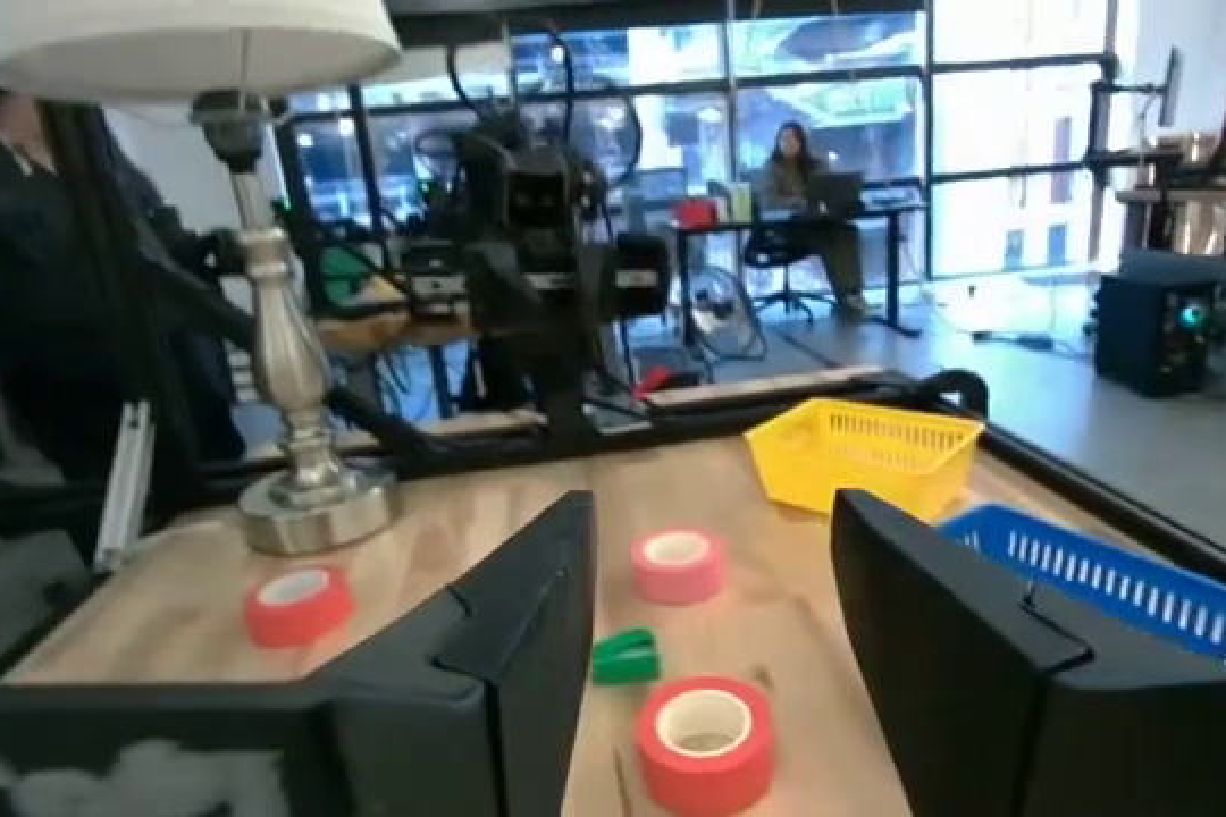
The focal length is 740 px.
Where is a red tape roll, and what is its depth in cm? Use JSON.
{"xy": [702, 727], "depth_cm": 35.2}
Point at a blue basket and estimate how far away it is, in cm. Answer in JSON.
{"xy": [1222, 622], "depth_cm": 33.3}
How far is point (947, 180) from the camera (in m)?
4.267
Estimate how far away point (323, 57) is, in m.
0.486
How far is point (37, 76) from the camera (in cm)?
42.8
